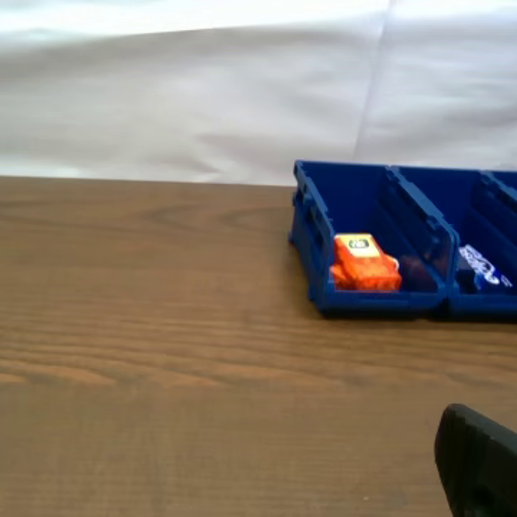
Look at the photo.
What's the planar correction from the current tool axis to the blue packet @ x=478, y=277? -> 21.7 centimetres right; 11.6 centimetres down
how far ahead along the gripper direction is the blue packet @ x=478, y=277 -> 28.9 centimetres
